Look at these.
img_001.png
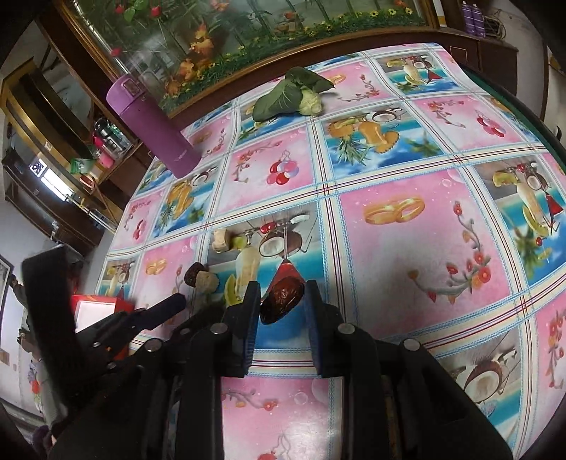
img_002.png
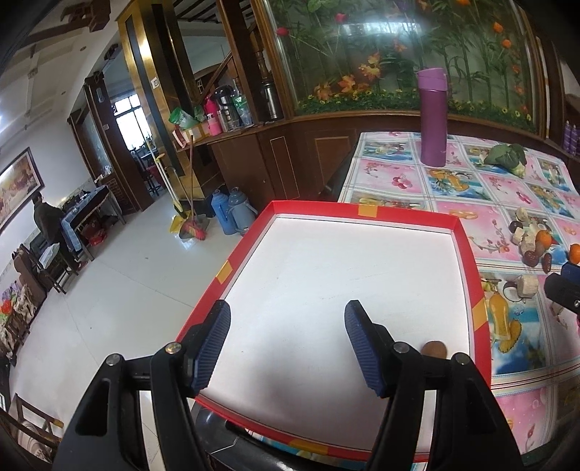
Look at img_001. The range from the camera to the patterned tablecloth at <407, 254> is 14.0 cm.
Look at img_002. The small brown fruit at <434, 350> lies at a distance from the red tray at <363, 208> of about 19.2 cm.
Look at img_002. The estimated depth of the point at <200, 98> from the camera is 159.6 cm.
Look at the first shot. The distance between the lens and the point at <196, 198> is 30.4 cm.
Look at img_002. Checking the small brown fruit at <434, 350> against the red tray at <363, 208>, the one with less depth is the small brown fruit.
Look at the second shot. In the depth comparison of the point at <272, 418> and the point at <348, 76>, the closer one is the point at <272, 418>.
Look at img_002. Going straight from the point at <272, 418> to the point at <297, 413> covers 2.0 cm.
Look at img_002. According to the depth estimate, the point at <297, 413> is 13.4 cm from the camera.
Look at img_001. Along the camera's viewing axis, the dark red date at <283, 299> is 11.8 cm out.
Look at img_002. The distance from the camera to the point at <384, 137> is 54.9 cm.
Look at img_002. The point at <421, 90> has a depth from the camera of 30.8 cm.
